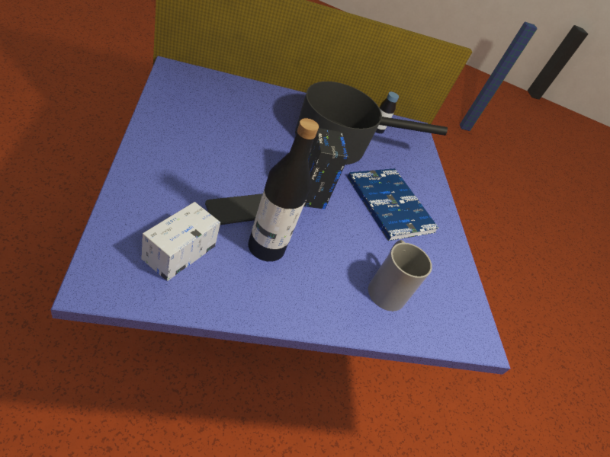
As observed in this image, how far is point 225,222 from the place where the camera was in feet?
3.029

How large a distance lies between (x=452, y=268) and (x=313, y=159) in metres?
0.397

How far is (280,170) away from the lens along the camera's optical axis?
0.758 m

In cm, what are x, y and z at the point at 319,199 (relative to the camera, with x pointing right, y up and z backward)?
(3.3, 6.5, -101.6)

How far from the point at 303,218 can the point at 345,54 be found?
544mm

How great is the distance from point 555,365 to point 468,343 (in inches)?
47.36

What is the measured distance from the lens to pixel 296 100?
51.83 inches

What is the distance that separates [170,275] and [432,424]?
3.694ft

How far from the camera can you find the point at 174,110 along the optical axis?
1127 millimetres

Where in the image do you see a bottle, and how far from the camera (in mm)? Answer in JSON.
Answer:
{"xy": [284, 197], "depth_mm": 772}

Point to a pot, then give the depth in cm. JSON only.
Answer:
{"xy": [352, 115], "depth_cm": 126.3}

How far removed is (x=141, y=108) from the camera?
1.098m

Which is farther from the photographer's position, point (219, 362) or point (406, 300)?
point (219, 362)

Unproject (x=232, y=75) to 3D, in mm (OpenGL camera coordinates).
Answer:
(-207, 434, -1307)

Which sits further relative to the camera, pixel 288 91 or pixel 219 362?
pixel 219 362

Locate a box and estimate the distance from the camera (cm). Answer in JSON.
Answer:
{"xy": [179, 241], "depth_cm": 77.9}

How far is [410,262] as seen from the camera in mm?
900

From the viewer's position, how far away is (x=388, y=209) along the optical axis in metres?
1.080

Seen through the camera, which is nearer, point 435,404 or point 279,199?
point 279,199

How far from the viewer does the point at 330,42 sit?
1.247 m
